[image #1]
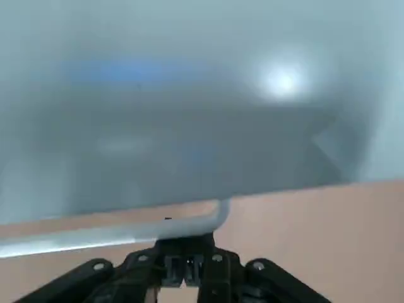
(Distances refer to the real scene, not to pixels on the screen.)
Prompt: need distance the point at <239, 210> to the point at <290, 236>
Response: 9.5cm.

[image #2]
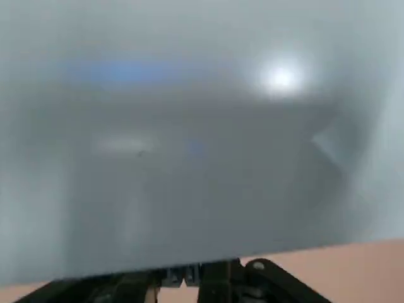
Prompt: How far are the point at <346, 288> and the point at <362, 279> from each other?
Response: 3.0cm.

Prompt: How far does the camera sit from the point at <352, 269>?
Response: 40.1cm.

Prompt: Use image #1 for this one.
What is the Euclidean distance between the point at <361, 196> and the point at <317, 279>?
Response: 15.5cm.

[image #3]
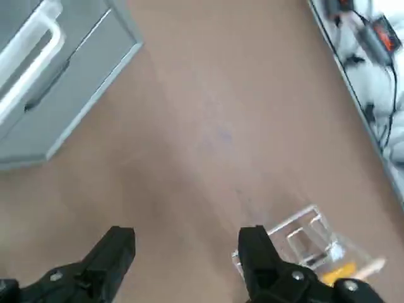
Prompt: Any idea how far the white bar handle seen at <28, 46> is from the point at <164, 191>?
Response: 36.8cm.

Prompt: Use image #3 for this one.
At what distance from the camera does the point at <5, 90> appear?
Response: 30.4cm.

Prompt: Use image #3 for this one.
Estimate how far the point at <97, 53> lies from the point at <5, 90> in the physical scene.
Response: 17.0cm.

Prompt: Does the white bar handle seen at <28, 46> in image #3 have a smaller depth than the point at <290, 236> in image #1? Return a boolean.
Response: True

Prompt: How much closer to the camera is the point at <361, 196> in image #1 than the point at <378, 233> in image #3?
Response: 20.0cm.

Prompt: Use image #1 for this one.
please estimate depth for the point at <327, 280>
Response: 40.3cm.

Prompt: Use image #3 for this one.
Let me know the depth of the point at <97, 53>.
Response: 42.9cm.

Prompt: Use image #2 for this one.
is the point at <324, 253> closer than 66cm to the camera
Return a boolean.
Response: True

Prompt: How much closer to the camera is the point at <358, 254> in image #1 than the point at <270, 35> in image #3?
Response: 14.8cm.

